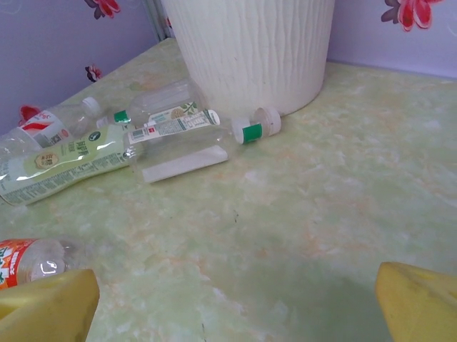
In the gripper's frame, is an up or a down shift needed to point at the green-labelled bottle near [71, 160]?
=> Move down.
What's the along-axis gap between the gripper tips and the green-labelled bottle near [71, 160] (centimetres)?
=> Still 26 cm.
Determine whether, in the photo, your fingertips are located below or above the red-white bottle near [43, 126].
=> The fingertips appear below the red-white bottle near [43, 126] in the photo.
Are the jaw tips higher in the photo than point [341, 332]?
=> Yes.
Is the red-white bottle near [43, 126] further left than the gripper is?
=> yes
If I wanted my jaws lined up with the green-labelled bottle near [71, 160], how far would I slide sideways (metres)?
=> It's 0.21 m to the left.
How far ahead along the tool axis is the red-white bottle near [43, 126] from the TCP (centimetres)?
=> It's 34 cm.
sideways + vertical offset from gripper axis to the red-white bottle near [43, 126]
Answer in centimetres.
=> In the gripper's own frame, pointing the fingers straight at the red-white bottle near [43, 126] calls for a shift of 29 cm to the left and 4 cm down.
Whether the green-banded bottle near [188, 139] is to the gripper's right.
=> no
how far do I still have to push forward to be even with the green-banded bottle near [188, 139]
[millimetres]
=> About 262 mm along the axis.
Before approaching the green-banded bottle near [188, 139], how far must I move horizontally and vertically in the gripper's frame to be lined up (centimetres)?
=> The gripper should go 5 cm to the left and 4 cm down.
